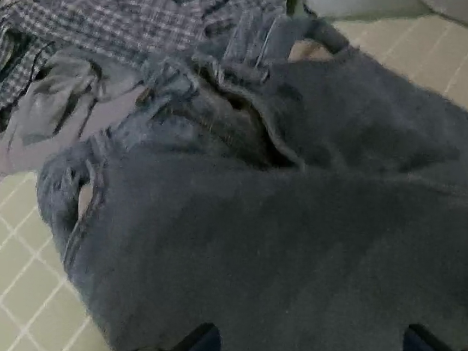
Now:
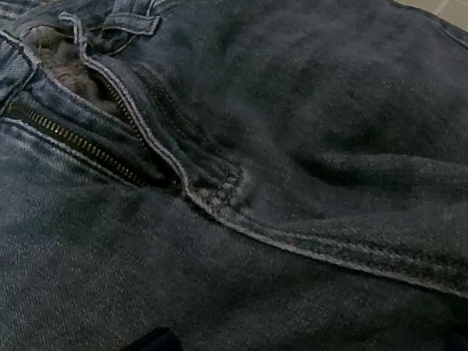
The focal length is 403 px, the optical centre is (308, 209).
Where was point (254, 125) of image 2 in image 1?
[344, 159]
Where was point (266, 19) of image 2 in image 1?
[342, 92]
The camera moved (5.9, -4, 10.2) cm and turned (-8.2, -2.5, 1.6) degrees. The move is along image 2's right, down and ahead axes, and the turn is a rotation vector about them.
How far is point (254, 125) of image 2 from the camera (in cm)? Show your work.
Match in image 1: (344, 159)
Lens distortion: small
Without the rotation = (344, 159) rotated by (8.2, 2.5, -1.6) degrees = (361, 97)
Disparity in x = 361 − 254 = 107 px
Pixels from centre = 361 − 308 = 53 px
Depth = (focal length × move right − pixels from centre × move ahead) ÷ disparity = (403 × 5.9 − 53 × 10.2) ÷ 107 = (2377.7 − 540.6) ÷ 107 = 1837.1 ÷ 107 = 17.2 cm
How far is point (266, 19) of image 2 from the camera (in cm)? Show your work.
Match in image 1: (342, 92)
Lens distortion: too large to triangulate
Depth by eye ≈ 19.1 cm
